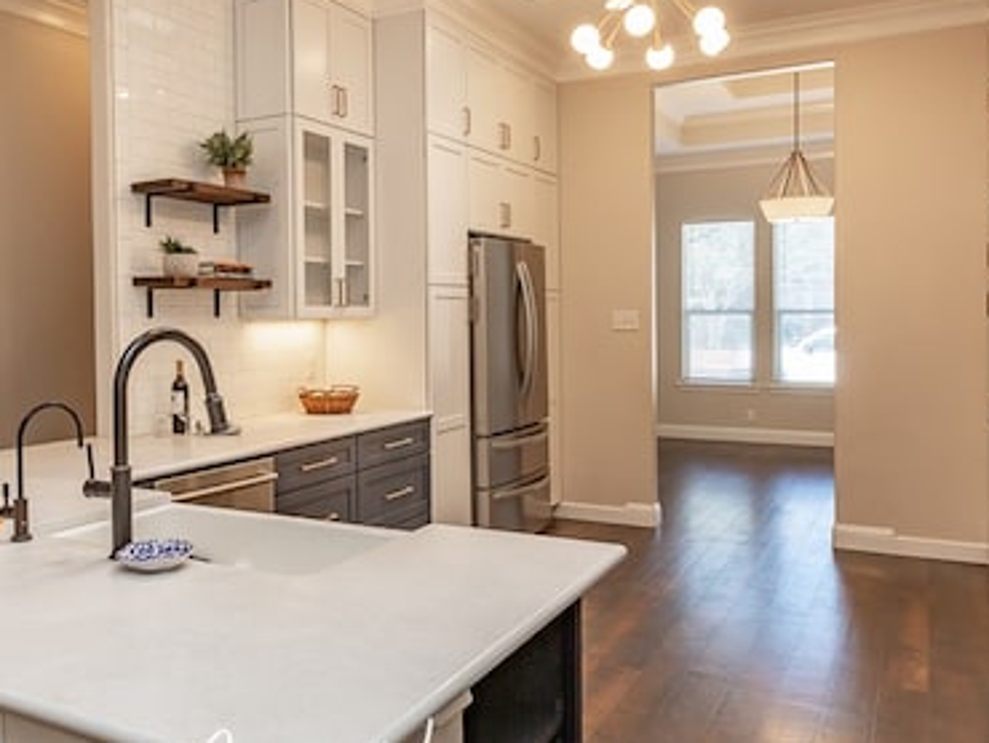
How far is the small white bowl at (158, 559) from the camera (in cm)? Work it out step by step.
Opposite edges: (114, 556), (193, 556)
Physical size: about 14.2 cm
Size in the image = 193 - 114 = 79 px
Focal length: about 910 px
Distance = focal length * physical size / size in the image = 910 * 14.2 / 79 = 163.6 cm
